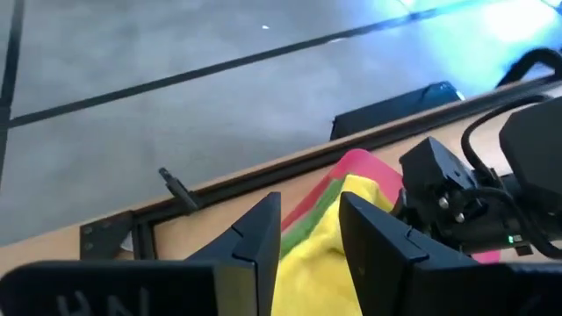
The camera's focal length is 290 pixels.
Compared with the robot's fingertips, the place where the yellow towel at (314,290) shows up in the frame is lower.
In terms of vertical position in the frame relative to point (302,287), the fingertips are further up.
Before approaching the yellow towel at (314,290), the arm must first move 1.9 cm right and 14.9 cm down.
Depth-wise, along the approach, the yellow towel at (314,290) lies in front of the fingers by 11.1 cm.
